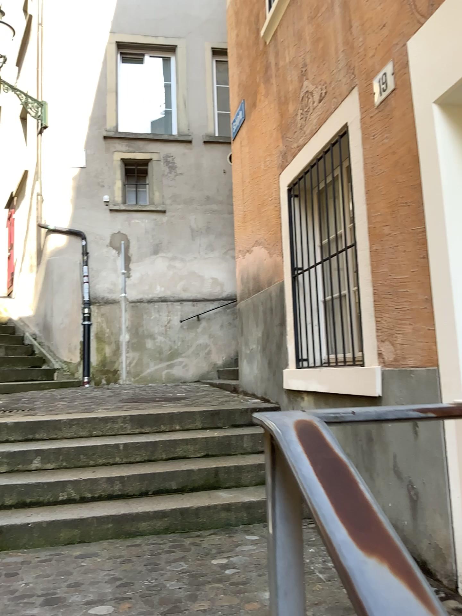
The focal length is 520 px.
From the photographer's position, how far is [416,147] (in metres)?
2.31

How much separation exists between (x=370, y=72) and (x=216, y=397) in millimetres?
2733

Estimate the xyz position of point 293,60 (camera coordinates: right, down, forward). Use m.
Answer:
(0.46, -1.85, 3.87)

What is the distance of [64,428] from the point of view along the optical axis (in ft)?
12.6

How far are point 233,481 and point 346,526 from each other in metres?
3.19

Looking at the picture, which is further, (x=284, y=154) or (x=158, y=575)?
(x=284, y=154)

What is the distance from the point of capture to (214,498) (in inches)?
125

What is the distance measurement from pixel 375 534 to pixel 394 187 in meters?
2.35

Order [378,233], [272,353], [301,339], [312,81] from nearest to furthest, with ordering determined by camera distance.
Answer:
[378,233]
[312,81]
[301,339]
[272,353]

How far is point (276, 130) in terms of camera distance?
415 cm

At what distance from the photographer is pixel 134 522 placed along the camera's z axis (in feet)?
9.86

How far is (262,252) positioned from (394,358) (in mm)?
2370

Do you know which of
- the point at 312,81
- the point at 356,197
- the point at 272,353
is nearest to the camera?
the point at 356,197

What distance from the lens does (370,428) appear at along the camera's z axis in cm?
284

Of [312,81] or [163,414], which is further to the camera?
[163,414]

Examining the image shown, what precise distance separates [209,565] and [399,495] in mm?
977

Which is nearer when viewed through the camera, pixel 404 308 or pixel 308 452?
pixel 308 452

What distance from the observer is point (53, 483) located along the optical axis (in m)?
3.23

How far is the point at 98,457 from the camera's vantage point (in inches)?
141

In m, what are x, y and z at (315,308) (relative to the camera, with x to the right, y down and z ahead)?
(0.63, 0.01, 3.91)

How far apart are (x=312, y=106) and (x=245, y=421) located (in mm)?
2405

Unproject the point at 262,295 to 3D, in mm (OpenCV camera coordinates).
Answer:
(273, -92, 4648)

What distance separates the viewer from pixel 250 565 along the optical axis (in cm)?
245
